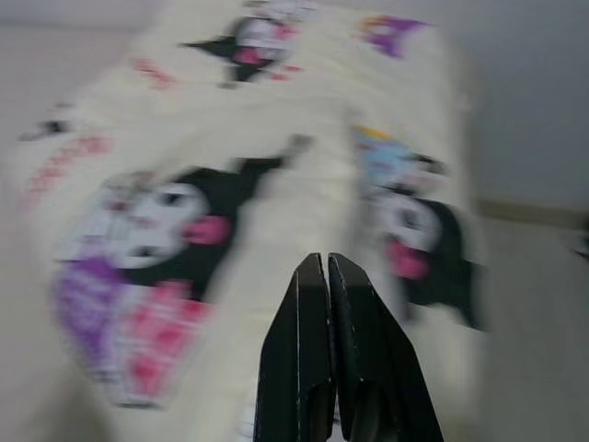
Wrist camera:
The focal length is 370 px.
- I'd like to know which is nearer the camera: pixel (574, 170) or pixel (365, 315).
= pixel (365, 315)
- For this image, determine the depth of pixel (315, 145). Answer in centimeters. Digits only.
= 39.5
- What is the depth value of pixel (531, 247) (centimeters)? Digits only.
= 91.7
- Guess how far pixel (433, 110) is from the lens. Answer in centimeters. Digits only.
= 44.4
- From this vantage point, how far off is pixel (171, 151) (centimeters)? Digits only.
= 42.4
